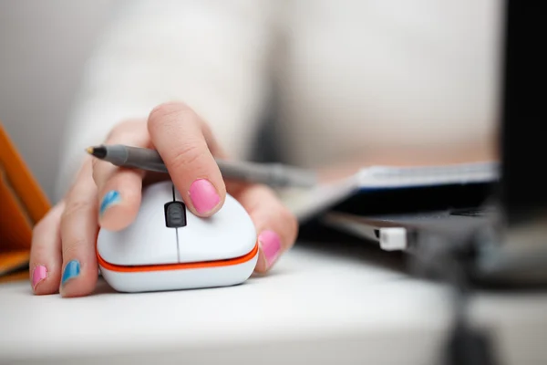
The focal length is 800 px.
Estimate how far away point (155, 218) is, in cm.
28.9
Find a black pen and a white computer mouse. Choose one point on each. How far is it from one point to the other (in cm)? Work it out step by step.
Black pen: at (225, 166), depth: about 32.9 cm
White computer mouse: at (179, 246), depth: about 28.0 cm
Difference across the image: about 3.2 cm
Depth difference = 32.9 - 28.0 = 4.9 cm
Total distance = sqrt(difference across the image^2 + depth difference^2) = sqrt(3.2^2 + 4.9^2) = 5.9 cm
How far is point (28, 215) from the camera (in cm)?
35.9
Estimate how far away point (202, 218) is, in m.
0.293
